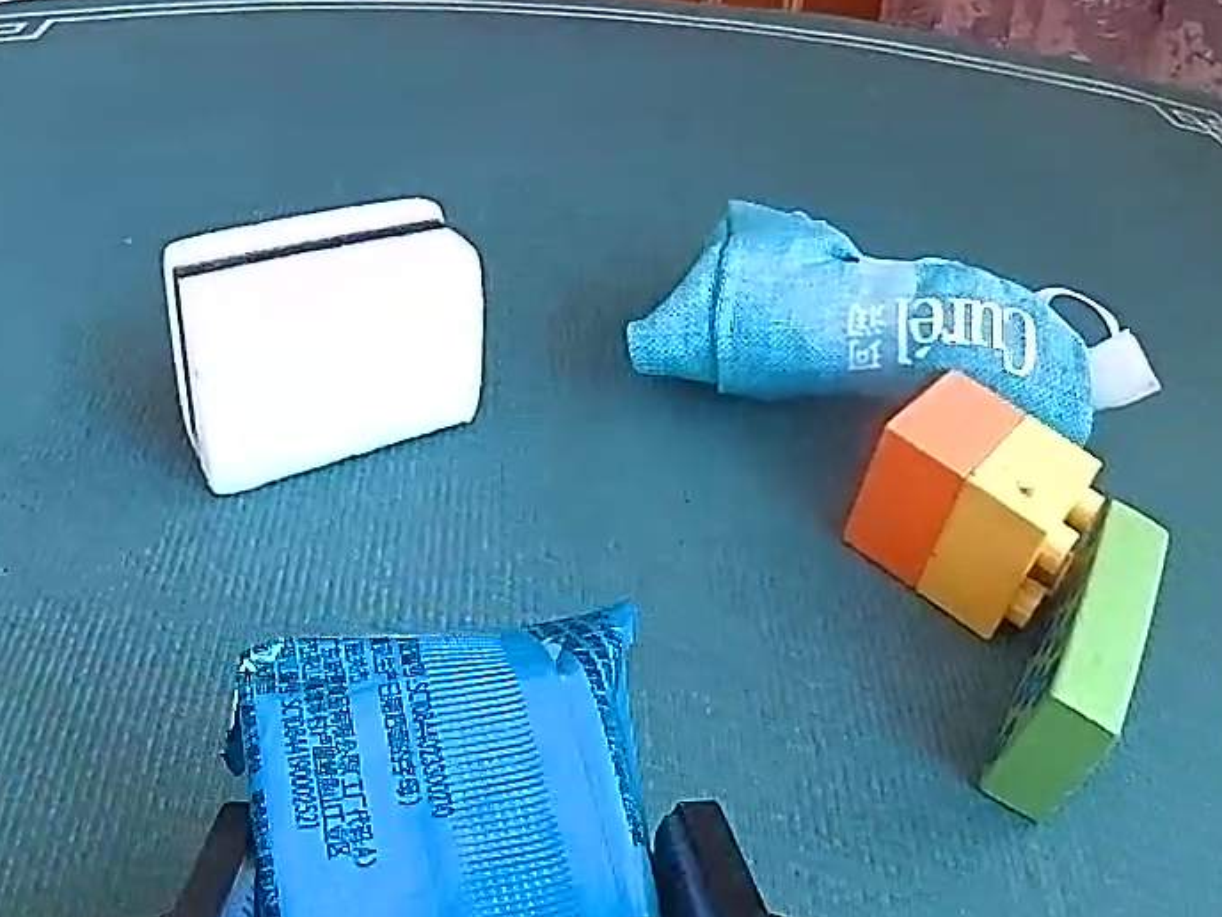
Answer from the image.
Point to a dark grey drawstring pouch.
no dark grey drawstring pouch visible
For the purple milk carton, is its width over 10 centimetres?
purple milk carton not visible
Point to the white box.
column 322, row 343
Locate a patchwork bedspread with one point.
not visible
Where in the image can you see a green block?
column 1086, row 665
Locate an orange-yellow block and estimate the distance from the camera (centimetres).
column 970, row 494, 18.8 centimetres
